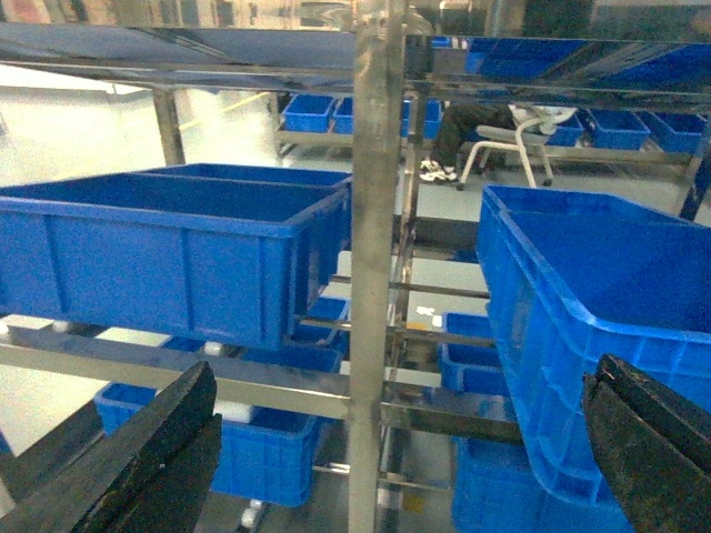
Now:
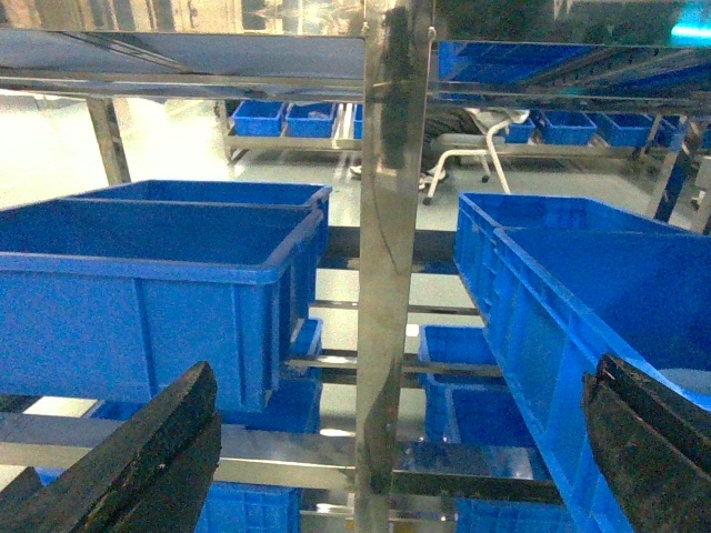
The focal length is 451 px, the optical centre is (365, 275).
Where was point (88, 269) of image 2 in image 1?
[145, 218]
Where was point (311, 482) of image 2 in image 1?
[316, 409]
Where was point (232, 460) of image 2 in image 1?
[252, 384]
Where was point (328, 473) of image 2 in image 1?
[329, 401]
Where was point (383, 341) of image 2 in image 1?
[371, 282]
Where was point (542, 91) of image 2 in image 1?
[551, 84]
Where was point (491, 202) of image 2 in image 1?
[514, 195]
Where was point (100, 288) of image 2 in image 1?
[153, 235]
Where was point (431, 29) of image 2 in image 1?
[404, 25]
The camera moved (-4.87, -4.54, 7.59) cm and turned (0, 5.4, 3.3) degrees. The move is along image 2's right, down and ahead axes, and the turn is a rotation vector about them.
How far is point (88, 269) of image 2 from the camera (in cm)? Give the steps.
Same point in image 1: (145, 218)
Lens distortion: small
Without the rotation = (145, 218) rotated by (0, -5.4, -3.3) degrees = (87, 230)
Disparity in y = 230 - 269 = -39 px
Pixels from centre = 230 - 275 = -45 px
Depth = (focal length × move down - pixels from centre × move ahead) / disparity = (451 × (-4.54) - (-45) × 7.59) / (-39) = (-2047.54 - (-341.55)) / (-39) = -1705.99 / (-39) = 43.7 cm
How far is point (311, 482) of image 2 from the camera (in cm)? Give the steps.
Same point in image 1: (316, 409)
Lens distortion: small
Without the rotation = (316, 409) rotated by (0, -5.4, -3.3) degrees = (280, 415)
Disparity in y = 415 - 482 = -67 px
Pixels from centre = 415 - 275 = 140 px
Depth = (focal length × move down - pixels from centre × move ahead) / disparity = (451 × (-4.54) - 140 × 7.59) / (-67) = (-2047.54 - 1062.6) / (-67) = -3110.14 / (-67) = 46.4 cm
